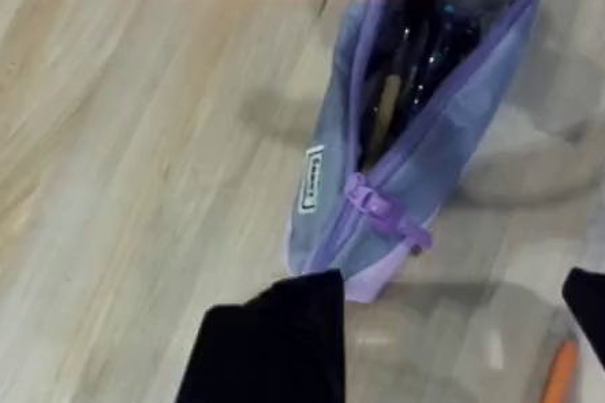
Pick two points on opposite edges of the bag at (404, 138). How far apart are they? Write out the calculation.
Physical size ≈ 8.7 cm
Opposite edges: (320, 115), (470, 156)
Size in the image = √((470 − 320)² + (156 − 115)²) = 156 px
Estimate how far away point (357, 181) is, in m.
0.248
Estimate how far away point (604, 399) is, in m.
0.312
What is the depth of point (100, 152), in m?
0.366
